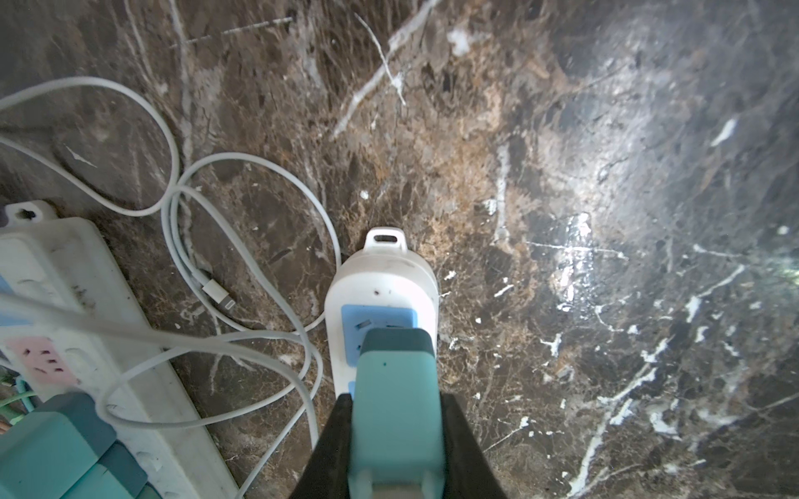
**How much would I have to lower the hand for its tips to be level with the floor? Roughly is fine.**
6 cm.

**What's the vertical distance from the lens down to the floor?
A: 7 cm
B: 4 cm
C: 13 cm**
C: 13 cm

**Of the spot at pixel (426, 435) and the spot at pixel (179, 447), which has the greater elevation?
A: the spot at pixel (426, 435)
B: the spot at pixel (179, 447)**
A: the spot at pixel (426, 435)

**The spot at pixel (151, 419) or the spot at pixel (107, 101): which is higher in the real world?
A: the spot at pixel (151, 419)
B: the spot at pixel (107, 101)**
A: the spot at pixel (151, 419)

